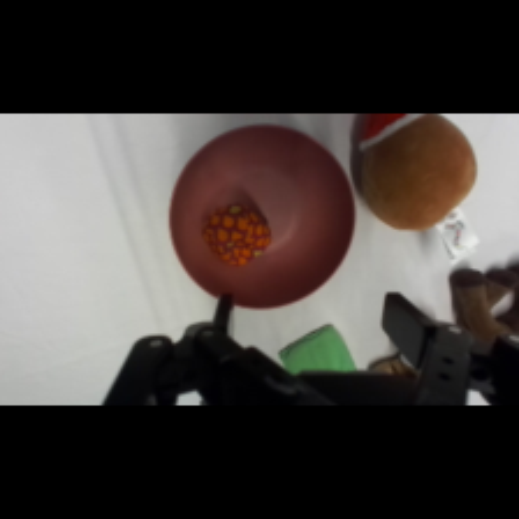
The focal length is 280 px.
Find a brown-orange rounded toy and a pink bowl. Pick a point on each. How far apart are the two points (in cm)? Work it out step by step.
Brown-orange rounded toy: at (239, 235), depth ~ 29.8 cm
Pink bowl: at (304, 193), depth ~ 30.6 cm
Gap across the image ~ 8.4 cm
Depth gap = 30.6 - 29.8 = 0.8 cm
Straight-line distance = sqrt(gap across the image**2 + depth gap**2) = sqrt(8.4**2 + 0.8**2) = 8.4 cm
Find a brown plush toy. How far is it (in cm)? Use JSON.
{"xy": [418, 170], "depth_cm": 23.6}
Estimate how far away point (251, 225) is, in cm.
29.9
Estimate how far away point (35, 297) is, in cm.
34.9
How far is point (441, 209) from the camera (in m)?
0.25
